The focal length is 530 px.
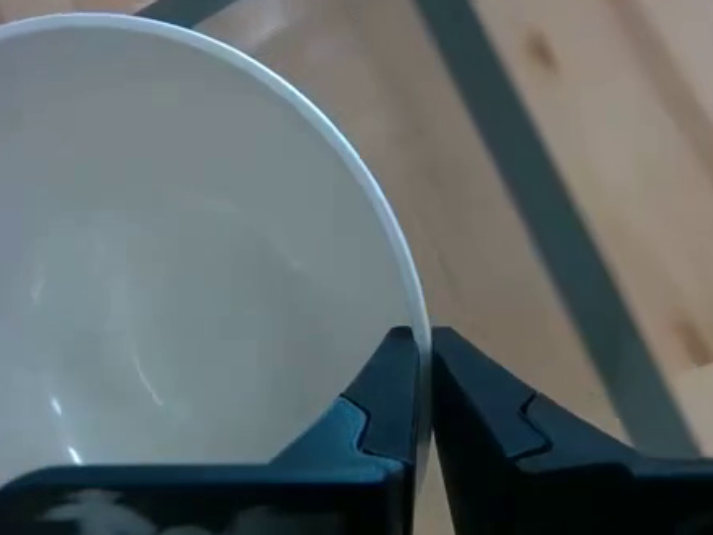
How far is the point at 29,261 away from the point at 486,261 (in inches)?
6.80

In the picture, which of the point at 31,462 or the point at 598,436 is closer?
the point at 598,436

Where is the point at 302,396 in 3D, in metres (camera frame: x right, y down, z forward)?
(-0.014, 0.034, 0.141)

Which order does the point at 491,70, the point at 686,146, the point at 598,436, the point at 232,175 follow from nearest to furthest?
the point at 598,436
the point at 232,175
the point at 686,146
the point at 491,70

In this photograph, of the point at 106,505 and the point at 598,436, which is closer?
the point at 106,505

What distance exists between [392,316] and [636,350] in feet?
0.492

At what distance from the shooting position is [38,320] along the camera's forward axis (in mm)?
146

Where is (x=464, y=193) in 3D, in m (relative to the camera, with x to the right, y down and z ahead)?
(0.050, -0.034, 0.241)

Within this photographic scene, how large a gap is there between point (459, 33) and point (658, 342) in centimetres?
16.7

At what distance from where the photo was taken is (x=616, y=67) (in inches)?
8.98

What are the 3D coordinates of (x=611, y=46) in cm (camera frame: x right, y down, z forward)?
(11.5, -9.9, 22.9)

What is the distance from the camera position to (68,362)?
0.149 m

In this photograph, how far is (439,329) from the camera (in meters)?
0.103

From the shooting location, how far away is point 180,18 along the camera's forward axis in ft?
0.948

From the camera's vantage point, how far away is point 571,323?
0.224 meters

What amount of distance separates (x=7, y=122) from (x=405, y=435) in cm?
11.8

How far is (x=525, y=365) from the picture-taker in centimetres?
22.8

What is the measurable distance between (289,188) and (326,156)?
0.015 metres

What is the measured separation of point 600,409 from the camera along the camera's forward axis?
0.218 meters

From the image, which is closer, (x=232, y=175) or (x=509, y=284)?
(x=232, y=175)

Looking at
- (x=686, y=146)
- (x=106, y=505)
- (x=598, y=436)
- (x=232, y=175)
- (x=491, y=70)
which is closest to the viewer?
(x=106, y=505)

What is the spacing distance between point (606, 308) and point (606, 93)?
0.096 m

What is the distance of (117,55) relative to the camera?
0.381 ft
